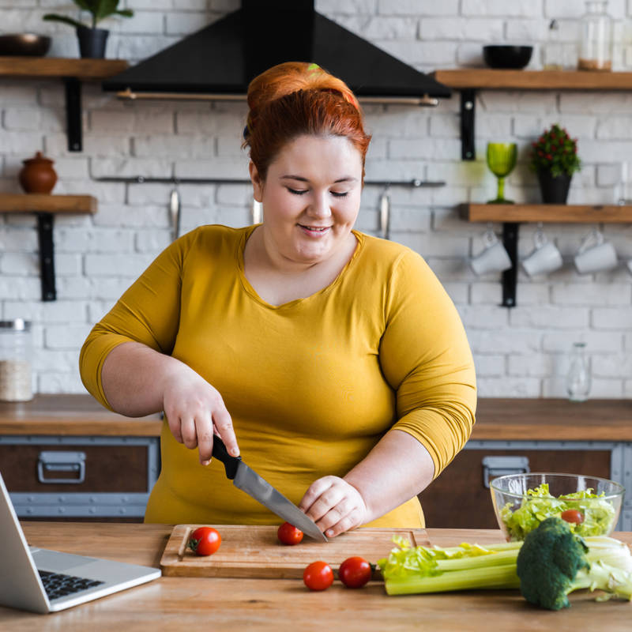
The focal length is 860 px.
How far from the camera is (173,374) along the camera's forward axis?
133 cm

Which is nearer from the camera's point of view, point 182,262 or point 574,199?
point 182,262

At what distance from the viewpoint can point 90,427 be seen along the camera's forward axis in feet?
8.23

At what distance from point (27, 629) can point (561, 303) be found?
2.40m

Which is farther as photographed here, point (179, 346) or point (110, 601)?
point (179, 346)

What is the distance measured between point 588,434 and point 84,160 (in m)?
1.86

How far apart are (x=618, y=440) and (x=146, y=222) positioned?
1683 millimetres

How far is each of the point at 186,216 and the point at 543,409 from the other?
1.36 meters

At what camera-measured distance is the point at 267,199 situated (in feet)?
4.85

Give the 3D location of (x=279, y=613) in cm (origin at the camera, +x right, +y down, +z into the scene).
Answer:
(-4, 35, 102)

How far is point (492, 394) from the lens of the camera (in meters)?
3.03

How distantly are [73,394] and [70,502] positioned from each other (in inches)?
21.0

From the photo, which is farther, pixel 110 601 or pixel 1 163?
pixel 1 163

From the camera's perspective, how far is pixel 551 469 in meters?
2.55

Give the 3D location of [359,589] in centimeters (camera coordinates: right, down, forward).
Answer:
(5, 35, 110)

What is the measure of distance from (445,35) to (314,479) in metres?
1.97

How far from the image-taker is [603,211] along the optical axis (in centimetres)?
280

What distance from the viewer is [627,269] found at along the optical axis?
294 cm

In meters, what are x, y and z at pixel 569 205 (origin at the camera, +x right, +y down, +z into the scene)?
(0.82, -0.36, 2.80)

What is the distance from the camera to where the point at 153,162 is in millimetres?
2961

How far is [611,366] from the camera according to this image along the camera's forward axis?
119 inches

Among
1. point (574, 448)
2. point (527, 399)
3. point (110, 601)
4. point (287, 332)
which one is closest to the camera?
point (110, 601)

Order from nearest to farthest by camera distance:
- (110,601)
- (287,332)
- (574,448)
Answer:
1. (110,601)
2. (287,332)
3. (574,448)
